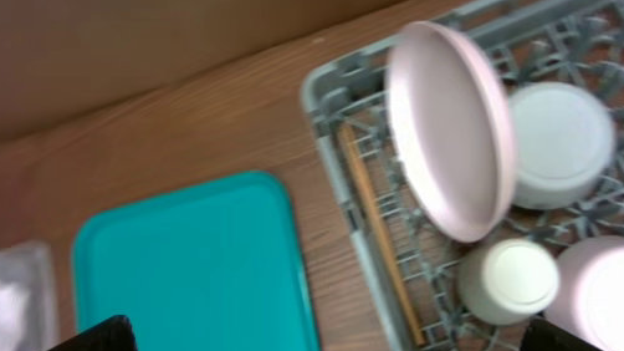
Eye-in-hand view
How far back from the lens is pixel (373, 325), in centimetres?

42.9

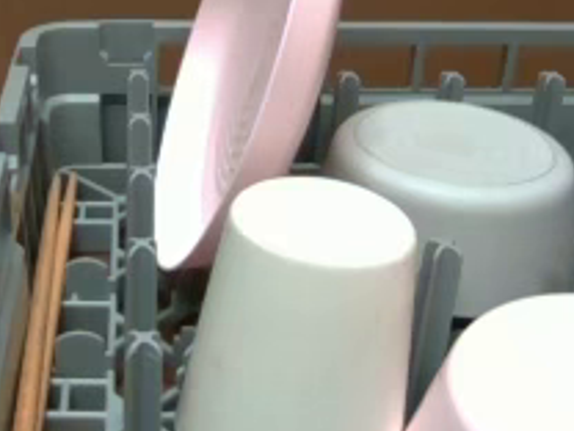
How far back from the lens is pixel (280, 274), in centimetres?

25.7

